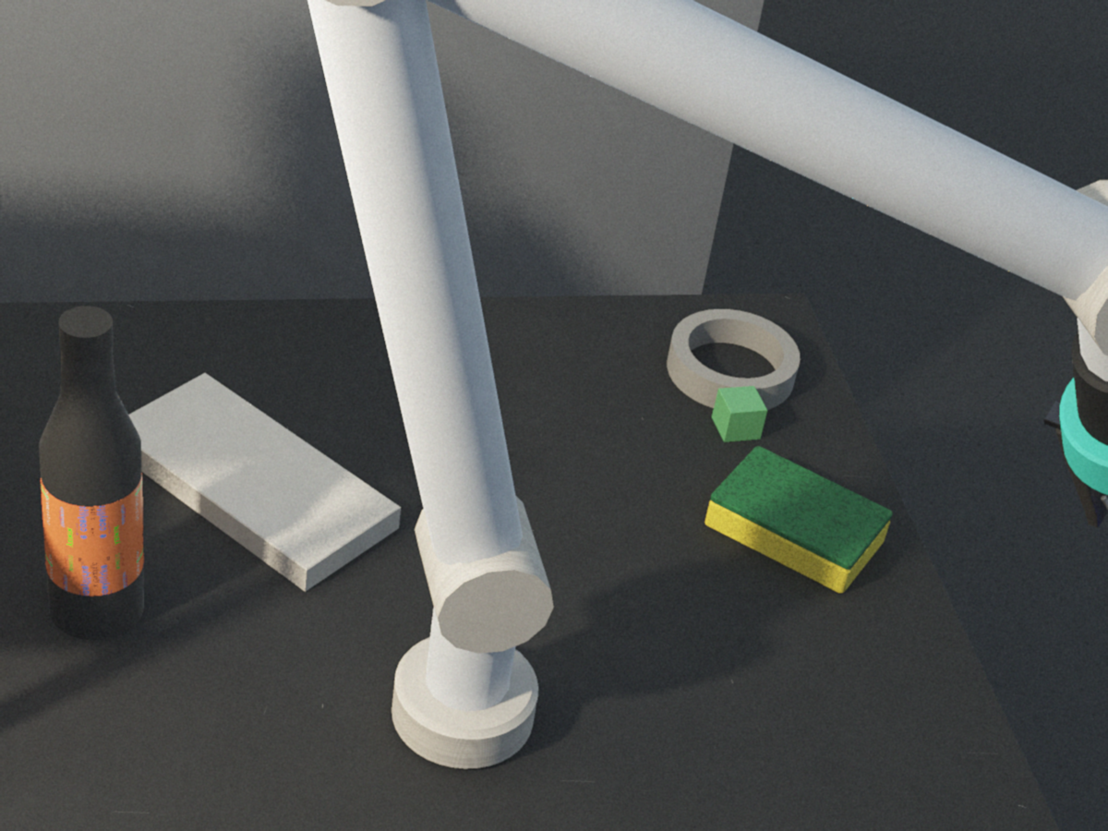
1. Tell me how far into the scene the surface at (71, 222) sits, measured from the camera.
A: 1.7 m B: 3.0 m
A
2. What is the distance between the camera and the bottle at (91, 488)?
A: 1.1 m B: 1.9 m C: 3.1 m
A
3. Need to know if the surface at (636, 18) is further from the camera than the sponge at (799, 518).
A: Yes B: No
B
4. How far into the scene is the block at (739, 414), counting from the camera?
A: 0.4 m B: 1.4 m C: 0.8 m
B
